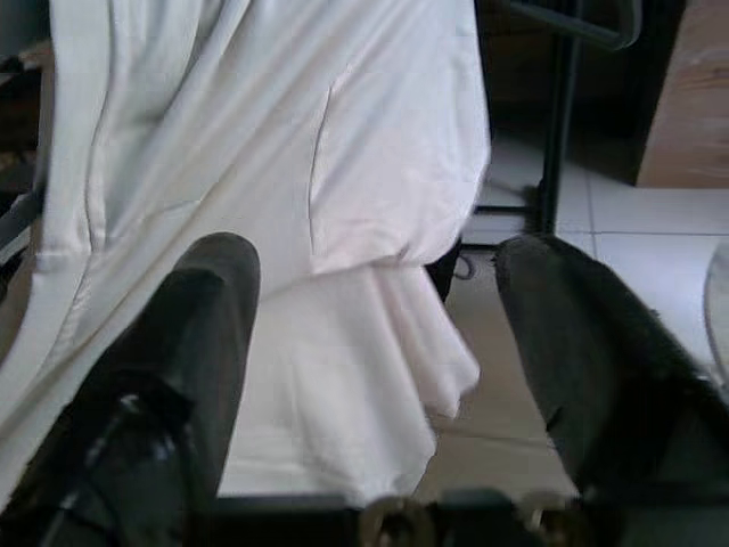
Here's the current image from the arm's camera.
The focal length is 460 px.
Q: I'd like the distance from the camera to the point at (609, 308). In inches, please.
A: The depth is 2.7 inches.
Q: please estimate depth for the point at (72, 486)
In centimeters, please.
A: The depth is 6.6 centimeters.
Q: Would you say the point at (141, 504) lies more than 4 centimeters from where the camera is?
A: yes
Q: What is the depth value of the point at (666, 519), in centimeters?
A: Around 6.5 centimeters.
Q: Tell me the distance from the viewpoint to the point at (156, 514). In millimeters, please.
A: Looks like 77 millimeters.
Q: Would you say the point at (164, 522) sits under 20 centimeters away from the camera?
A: yes
